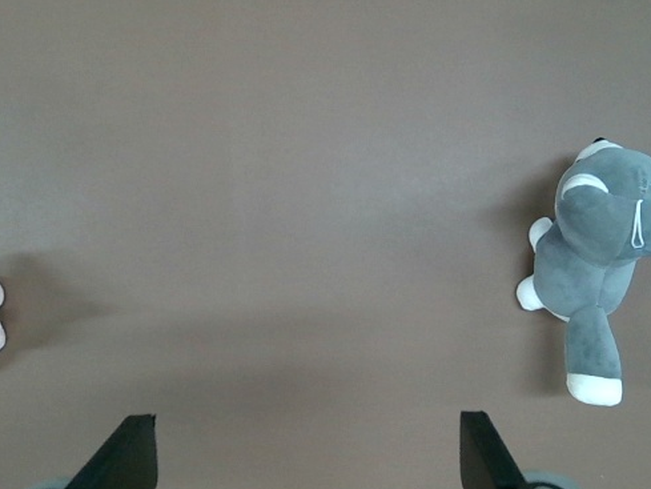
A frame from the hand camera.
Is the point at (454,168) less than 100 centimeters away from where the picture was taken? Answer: Yes
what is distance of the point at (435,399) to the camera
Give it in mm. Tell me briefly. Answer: In camera coordinates, the point at (435,399) has a depth of 628 millimeters.
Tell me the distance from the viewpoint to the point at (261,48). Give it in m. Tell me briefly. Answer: The distance from the camera to the point at (261,48) is 0.63 meters.
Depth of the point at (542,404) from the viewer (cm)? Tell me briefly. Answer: Looking through the camera, the point at (542,404) is about 62 centimeters away.
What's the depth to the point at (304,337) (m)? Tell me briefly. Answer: The camera sees the point at (304,337) at a depth of 0.63 meters.
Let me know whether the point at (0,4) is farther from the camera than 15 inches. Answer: Yes
